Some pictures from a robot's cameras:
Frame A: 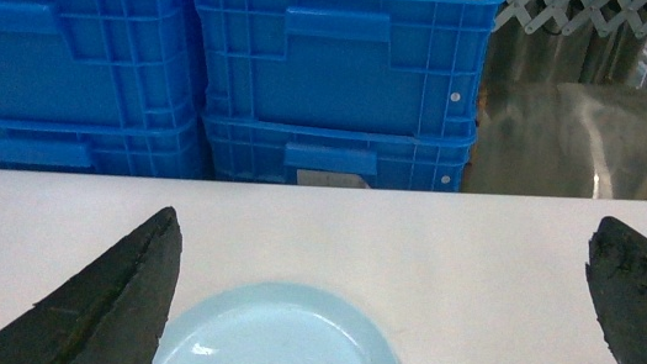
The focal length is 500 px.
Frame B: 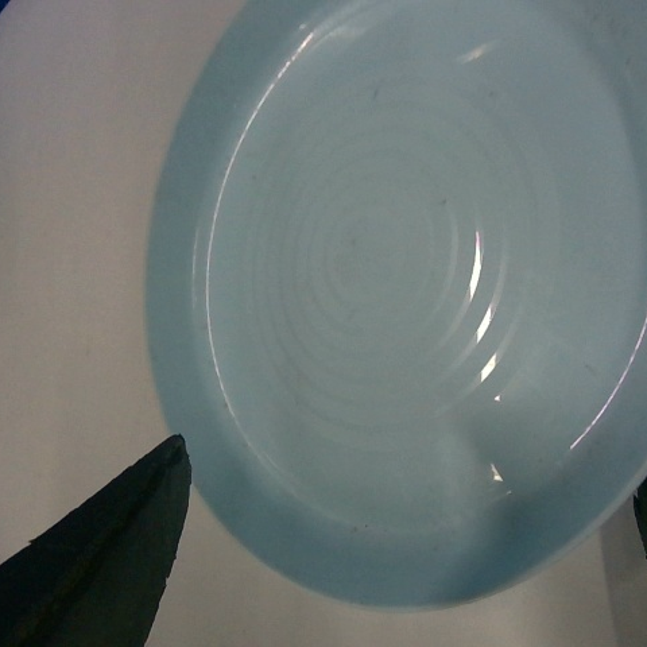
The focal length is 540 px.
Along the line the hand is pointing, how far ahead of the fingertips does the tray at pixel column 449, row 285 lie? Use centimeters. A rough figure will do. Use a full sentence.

Along the gripper's pointing direction, the tray at pixel column 449, row 285 lies ahead of the fingertips by 5 cm.

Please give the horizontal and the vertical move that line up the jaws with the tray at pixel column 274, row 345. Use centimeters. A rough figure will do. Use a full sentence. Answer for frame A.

The alignment correction needed for the tray at pixel column 274, row 345 in the end effector's frame is 6 cm left and 26 cm down.

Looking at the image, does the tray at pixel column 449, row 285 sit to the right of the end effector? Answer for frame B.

Yes.

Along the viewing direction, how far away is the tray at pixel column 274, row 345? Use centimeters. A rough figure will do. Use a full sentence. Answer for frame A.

The distance between the lens and the tray at pixel column 274, row 345 is 37 cm.

